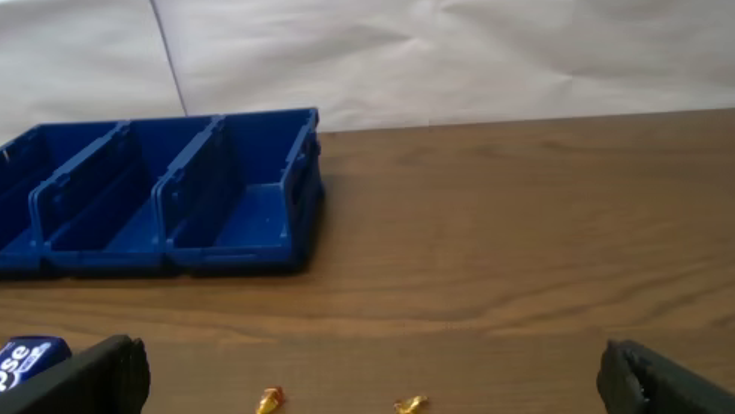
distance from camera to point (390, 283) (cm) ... 37
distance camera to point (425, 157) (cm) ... 54
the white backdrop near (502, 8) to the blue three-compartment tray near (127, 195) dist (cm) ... 43
